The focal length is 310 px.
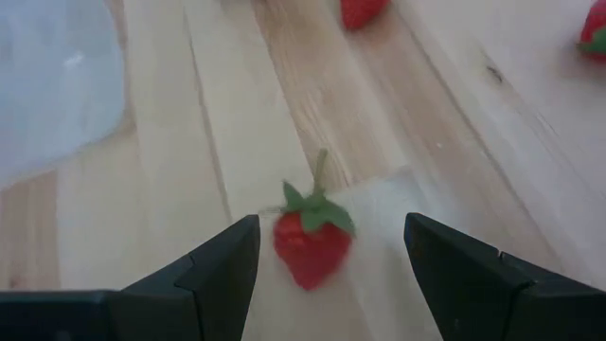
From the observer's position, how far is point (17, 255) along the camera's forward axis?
0.530 ft

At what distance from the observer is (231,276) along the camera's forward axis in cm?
7.7

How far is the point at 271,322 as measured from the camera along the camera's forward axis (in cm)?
12.9

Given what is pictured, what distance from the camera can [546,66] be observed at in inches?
5.78

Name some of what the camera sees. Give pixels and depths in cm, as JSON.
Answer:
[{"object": "strawberry", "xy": [312, 241], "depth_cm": 10.8}]

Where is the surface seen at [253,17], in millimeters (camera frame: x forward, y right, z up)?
(193, -33, 98)

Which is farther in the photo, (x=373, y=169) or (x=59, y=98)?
(x=59, y=98)

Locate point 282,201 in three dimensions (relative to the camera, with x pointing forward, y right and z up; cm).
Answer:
(14.7, -1.1, -1.4)

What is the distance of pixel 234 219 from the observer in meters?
0.148

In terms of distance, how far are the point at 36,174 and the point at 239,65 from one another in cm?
13.5

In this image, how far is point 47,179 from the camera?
17.6cm

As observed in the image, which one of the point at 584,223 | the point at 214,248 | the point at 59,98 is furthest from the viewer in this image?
the point at 59,98

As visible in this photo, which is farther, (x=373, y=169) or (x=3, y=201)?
(x=3, y=201)

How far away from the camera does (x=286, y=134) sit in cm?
15.9

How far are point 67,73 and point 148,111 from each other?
0.254ft

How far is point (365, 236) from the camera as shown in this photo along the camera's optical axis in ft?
0.440

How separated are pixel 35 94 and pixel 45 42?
4.6cm

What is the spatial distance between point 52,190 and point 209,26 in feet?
0.443
